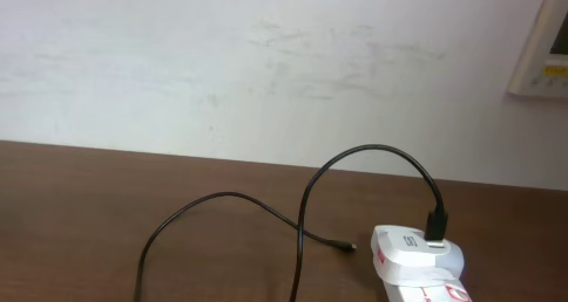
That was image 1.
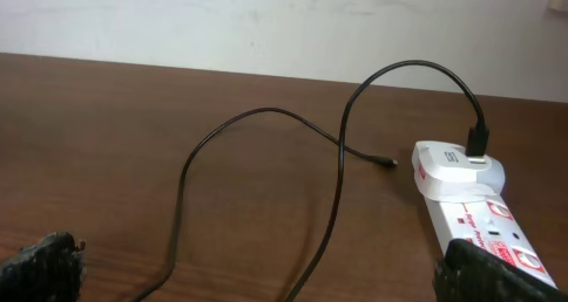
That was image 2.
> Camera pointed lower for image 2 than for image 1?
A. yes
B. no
A.
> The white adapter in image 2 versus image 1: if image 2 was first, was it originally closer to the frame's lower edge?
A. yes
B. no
B.
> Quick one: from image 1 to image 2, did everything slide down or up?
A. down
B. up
B.
